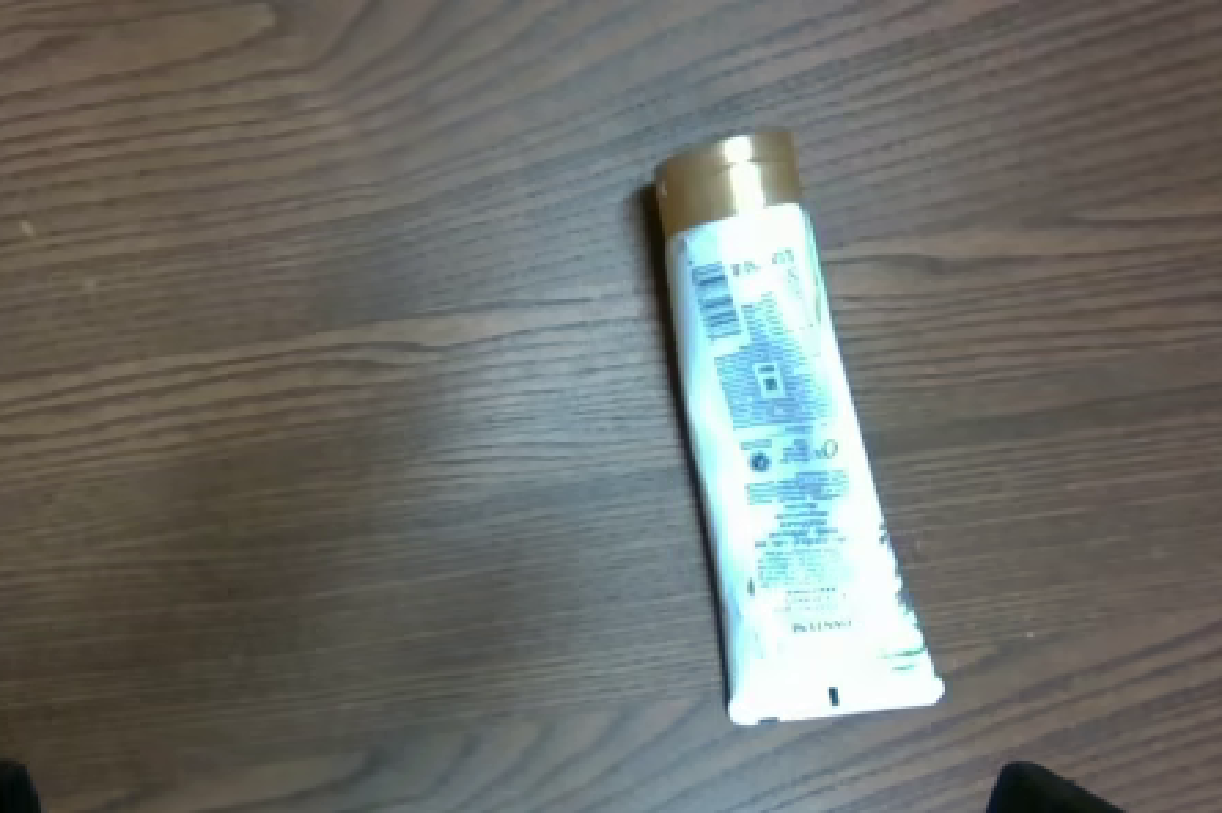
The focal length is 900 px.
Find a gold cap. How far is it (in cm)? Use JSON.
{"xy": [731, 177], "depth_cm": 29.3}
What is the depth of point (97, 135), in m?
0.329
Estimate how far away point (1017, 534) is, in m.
0.350
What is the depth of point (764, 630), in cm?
32.8
